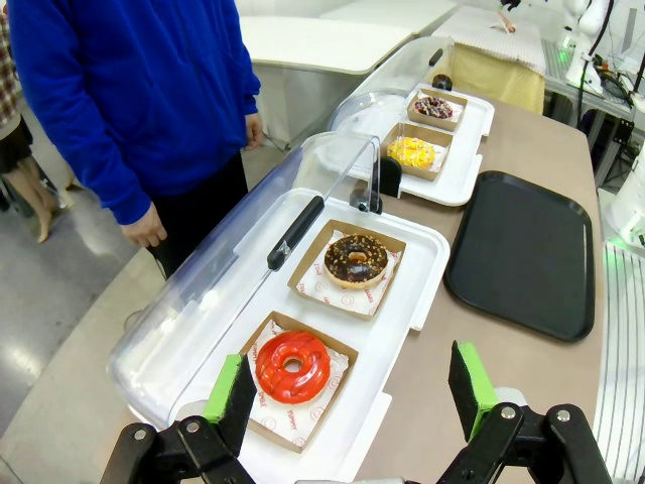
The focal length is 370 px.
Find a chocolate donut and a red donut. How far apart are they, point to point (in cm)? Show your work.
Chocolate donut: at (357, 257), depth ~ 53.6 cm
Red donut: at (289, 387), depth ~ 39.9 cm
Difference in the image plane ~ 17.1 cm
Depth difference = 53.6 - 39.9 = 13.7 cm
Total distance = sqrt(difference in the image plane**2 + depth difference**2) = sqrt(17.1**2 + 13.7**2) = 21.9 cm
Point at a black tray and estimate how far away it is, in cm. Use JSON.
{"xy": [520, 266], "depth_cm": 54.6}
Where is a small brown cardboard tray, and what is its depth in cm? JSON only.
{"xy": [287, 323], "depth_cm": 46.8}
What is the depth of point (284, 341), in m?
0.44
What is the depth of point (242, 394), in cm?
12.0
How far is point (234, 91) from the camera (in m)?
0.77
